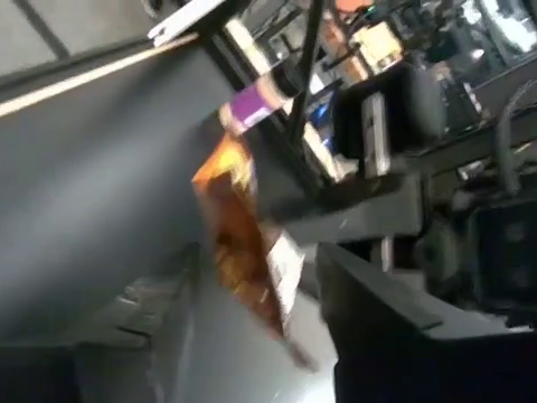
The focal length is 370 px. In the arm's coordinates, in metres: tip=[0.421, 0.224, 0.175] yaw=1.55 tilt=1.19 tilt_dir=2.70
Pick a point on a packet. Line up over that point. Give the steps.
Packet: pixel (260, 256)
Spot straight below the gripper: (259, 266)
Gap right in the image ≈ 0.000 m
Gap up in the image ≈ 0.002 m
Image right, in the arm's axes = (cos(yaw), sin(yaw)) = (cos(1.55), sin(1.55)) = (0.021, 1.000)
Image up, in the arm's axes = (-sin(yaw), cos(yaw)) = (-1.000, 0.021)
Move = gap right × image right + gap up × image up = 0.000 × (0.021, 1.000) + 0.002 × (-1.000, 0.021) = (-0.002, 0.000) m
New position = tip + move = (0.421, 0.224) + (-0.002, 0.000) = (0.419, 0.224) m
Length of the move = √((-0.002)² + 0.000²) = 0.002 m
Lined up before the move (within 0.02 m)? 0.002 < 0.02, so yes
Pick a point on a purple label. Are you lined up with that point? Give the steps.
Purple label: pixel (252, 111)
Spot straight below the gripper: (259, 266)
Gap right in the image ≈ 0.156 m
Gap up in the image ≈ 0.324 m
Image right, in the arm's axes = (cos(yaw), sin(yaw)) = (cos(1.55), sin(1.55)) = (0.021, 1.000)
Image up, in the arm's axes = (-sin(yaw), cos(yaw)) = (-1.000, 0.021)
Move = gap right × image right + gap up × image up = 0.156 × (0.021, 1.000) + 0.324 × (-1.000, 0.021) = (-0.321, 0.163) m
New position = tip + move = (0.421, 0.224) + (-0.321, 0.163) = (0.100, 0.387) m
Length of the move = √((-0.321)² + 0.163²) = 0.360 m
Lined up (within 0.02 m)? 0.360 ≥ 0.02, so no
